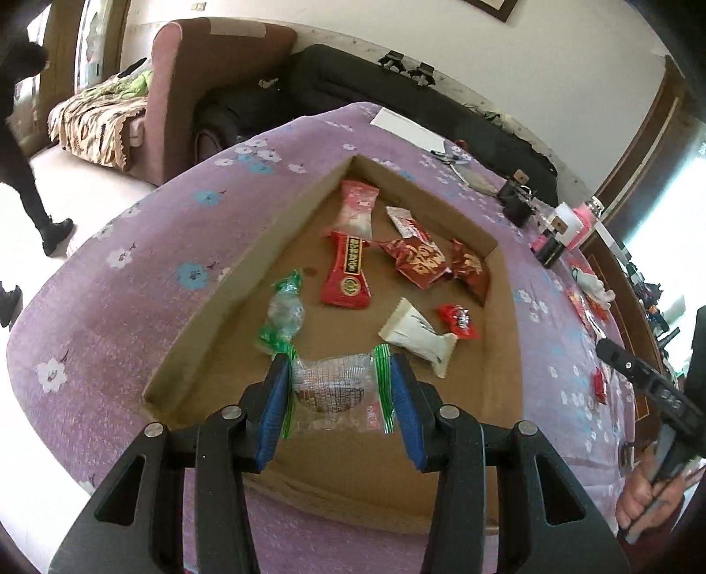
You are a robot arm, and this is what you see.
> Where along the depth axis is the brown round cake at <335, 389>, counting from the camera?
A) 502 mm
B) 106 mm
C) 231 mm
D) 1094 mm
B)
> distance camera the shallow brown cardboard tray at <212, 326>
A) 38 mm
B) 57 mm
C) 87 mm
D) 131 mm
D)
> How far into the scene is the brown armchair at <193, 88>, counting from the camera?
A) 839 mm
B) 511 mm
A)
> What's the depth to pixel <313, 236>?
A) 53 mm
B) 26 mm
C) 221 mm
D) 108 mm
C)
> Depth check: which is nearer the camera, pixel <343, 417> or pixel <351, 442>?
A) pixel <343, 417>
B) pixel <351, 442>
A)
